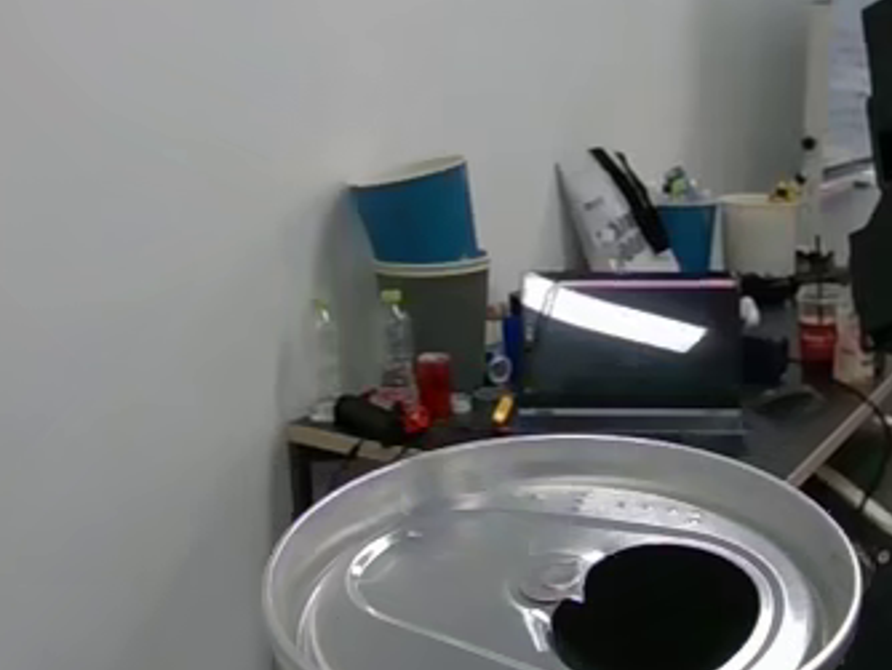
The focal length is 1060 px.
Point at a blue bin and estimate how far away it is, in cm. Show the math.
Pixel: (425, 209)
Opposite edges: (363, 223), (471, 206)
Size in the image = sqrt((471 - 363)^2 + (223 - 206)^2) = 109 px
Actual size: about 18.3 cm
Distance = focal length * actual size / size in the image = 1060 * 18.3 / 109 = 178.0 cm
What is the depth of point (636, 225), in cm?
245.4
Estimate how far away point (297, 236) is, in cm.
165.3
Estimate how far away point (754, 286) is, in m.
2.435
